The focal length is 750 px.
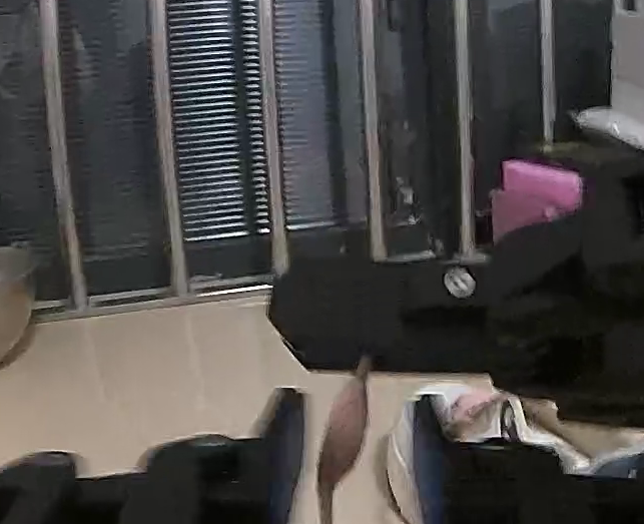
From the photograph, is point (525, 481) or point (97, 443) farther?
point (97, 443)

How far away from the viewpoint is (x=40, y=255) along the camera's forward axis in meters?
0.835

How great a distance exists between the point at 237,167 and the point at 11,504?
2.678ft

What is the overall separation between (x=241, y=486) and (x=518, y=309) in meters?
0.053

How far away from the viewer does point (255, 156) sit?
885 mm

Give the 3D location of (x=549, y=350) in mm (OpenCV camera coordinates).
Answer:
(41, 16, 132)

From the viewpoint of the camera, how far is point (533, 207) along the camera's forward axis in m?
0.843

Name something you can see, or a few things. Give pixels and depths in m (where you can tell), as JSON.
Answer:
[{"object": "pinkish lace", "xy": [343, 451]}, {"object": "shoe", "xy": [501, 431]}, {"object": "floor", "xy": [140, 361], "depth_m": 0.692}]

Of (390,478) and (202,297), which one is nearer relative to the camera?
(390,478)

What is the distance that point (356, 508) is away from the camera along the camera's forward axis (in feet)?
1.430

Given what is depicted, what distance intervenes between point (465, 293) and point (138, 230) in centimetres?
78.0

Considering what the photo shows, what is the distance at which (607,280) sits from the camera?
100mm

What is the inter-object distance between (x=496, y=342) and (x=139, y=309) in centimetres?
76.4

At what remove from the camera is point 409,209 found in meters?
0.961

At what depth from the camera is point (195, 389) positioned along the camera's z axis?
0.628m

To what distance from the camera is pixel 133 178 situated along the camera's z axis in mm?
852

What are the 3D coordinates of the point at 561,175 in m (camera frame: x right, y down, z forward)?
(0.266, -0.095, 0.800)

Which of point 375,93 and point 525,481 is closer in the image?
point 525,481
